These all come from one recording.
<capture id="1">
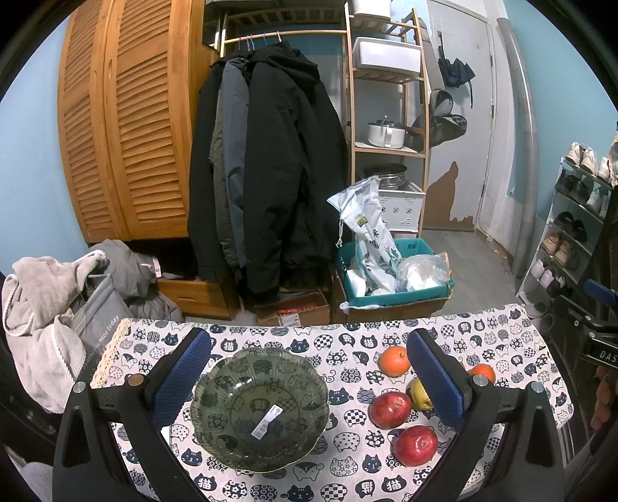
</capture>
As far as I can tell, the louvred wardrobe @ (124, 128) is 53.3 centimetres from the camera.
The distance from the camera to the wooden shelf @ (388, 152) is 75.4 centimetres.
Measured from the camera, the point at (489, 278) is 119.8 centimetres away.
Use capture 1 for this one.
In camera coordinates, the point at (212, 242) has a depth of 67.9 centimetres.
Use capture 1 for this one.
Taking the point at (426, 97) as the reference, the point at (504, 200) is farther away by 69.8 centimetres.
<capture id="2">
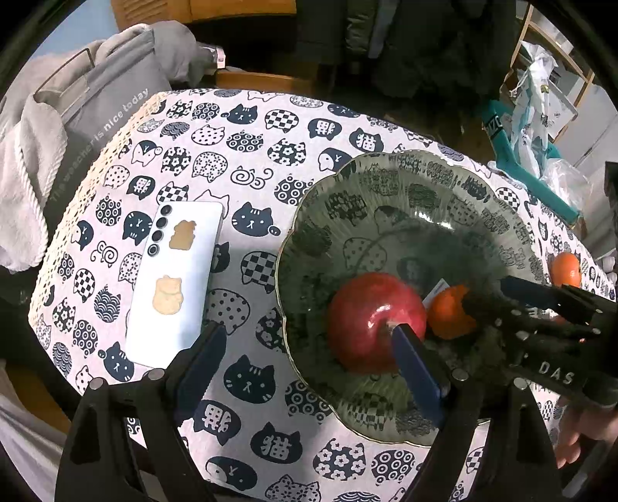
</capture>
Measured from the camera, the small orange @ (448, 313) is 15.0 centimetres away.
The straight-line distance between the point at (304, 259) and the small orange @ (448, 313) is 12.4 centimetres.
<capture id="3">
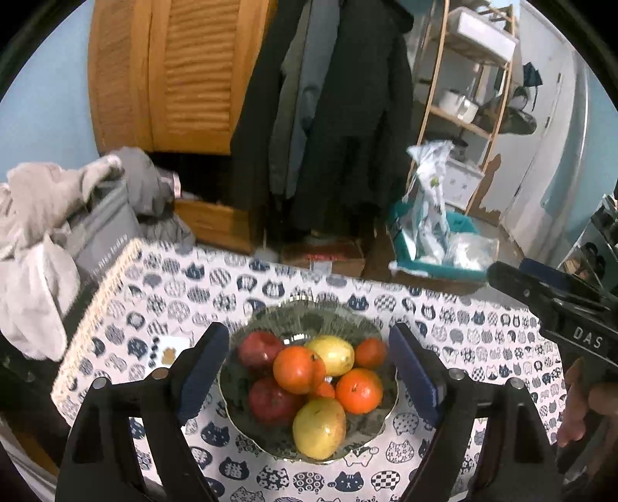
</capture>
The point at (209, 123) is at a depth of 56.7 centimetres.
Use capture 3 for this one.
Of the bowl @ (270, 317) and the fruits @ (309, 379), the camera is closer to the fruits.
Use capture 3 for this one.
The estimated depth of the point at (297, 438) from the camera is 21.1 centimetres.
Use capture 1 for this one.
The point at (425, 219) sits 170.1 centimetres from the camera.
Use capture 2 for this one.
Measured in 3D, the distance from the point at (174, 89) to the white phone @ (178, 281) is 58.2 centimetres.
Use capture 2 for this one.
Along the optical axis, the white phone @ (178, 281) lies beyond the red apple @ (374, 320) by 5.2 centimetres.
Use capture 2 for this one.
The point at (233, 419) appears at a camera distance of 14.5 centimetres.
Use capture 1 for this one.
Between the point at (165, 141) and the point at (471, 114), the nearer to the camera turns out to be the point at (165, 141).
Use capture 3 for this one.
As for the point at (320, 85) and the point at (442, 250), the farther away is the point at (442, 250).
